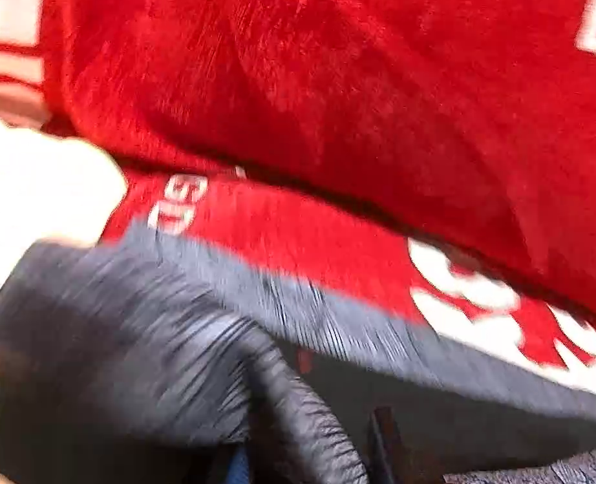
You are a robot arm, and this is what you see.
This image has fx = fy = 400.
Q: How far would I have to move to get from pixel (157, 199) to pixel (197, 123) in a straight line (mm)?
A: Around 67 mm.
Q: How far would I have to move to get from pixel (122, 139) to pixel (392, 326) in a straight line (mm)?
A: Around 259 mm.
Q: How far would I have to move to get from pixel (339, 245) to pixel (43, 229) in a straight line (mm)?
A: Around 225 mm.
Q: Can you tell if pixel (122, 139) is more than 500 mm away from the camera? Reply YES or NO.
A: NO.
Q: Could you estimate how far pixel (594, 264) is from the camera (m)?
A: Around 0.315 m.
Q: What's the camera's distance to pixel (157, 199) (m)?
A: Around 0.285 m.
